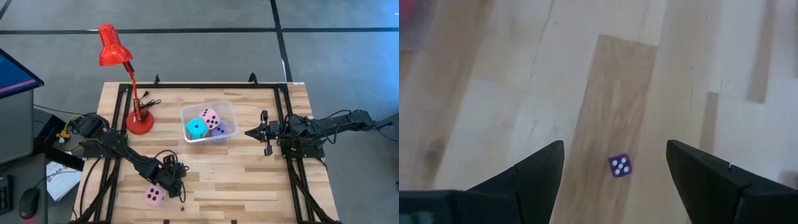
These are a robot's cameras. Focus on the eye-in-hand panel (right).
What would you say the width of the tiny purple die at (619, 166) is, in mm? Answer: Maybe 14 millimeters.
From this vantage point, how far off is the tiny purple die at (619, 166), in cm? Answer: The depth is 14.1 centimeters.
